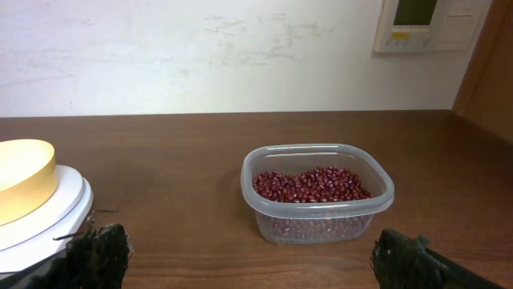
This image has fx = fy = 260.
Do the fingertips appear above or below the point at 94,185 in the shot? Below
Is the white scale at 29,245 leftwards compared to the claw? Yes
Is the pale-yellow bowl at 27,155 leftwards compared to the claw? Yes
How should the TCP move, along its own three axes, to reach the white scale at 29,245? Left 23 cm, down 13 cm, forward 12 cm
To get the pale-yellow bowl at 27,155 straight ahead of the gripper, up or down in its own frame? Down
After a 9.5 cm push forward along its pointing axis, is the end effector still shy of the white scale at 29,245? Yes
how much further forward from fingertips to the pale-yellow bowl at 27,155 22 cm
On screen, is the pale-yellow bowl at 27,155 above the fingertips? Yes
